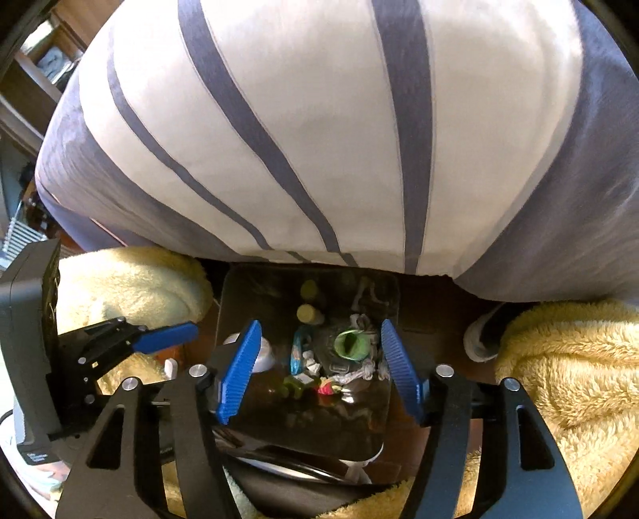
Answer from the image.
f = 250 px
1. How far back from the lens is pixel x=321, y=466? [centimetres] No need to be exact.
The depth is 27 cm.
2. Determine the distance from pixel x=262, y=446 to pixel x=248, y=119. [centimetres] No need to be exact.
My estimate is 46 cm.
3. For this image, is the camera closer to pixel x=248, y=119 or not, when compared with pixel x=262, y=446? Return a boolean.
true
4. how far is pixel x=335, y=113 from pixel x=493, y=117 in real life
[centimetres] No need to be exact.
Close to 4 cm.
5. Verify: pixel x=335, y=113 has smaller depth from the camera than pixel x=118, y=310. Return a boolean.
true
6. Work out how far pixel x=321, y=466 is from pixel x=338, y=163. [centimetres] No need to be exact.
39 cm or so.
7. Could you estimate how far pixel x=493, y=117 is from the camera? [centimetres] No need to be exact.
About 4 cm.
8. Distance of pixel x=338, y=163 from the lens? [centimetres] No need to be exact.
8 cm from the camera.
